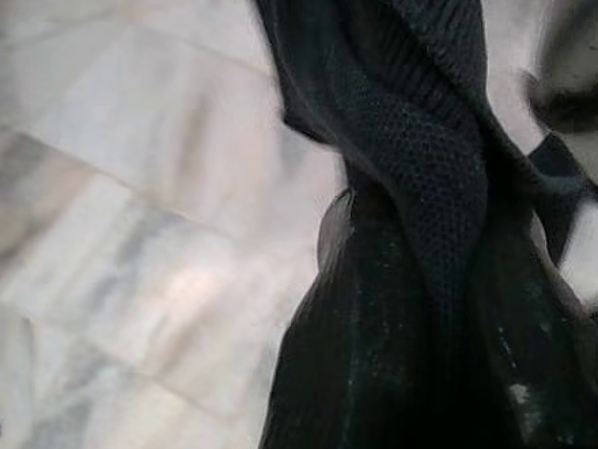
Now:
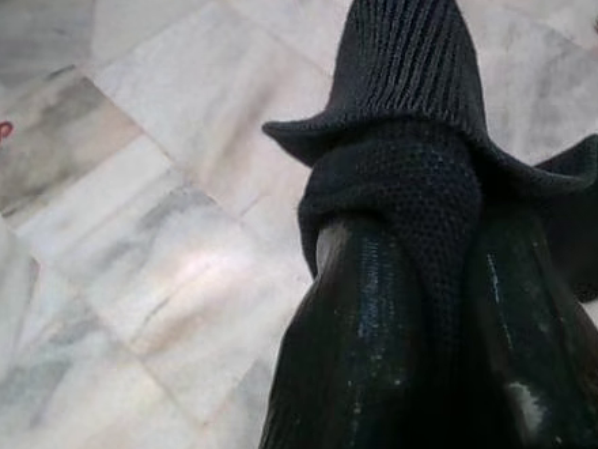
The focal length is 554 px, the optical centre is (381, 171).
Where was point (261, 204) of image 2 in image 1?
[228, 207]
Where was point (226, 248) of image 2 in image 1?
[207, 256]
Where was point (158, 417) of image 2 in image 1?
[188, 425]
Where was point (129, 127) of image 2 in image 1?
[81, 169]
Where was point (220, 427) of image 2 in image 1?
[248, 417]
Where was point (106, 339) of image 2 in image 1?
[118, 371]
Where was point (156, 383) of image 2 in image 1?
[177, 395]
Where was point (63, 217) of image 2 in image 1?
[42, 271]
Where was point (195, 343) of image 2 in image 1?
[203, 350]
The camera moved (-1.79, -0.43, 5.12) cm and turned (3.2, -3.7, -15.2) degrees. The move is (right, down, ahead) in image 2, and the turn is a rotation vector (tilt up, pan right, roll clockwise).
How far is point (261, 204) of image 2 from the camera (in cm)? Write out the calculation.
In image 1: (228, 207)
Lens distortion: small
Without the rotation = (228, 207) rotated by (-3.2, 3.7, 15.2) degrees = (257, 201)
Parallax in x = 257 - 261 = -4 px, too small to triangulate
Estimated depth ≈ 94.3 cm
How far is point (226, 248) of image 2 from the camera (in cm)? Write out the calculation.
In image 1: (207, 256)
Lens distortion: small
Without the rotation = (207, 256) rotated by (-3.2, 3.7, 15.2) degrees = (224, 242)
Parallax in y = 242 - 248 = -6 px, too small to triangulate
Estimated depth ≈ 92.4 cm
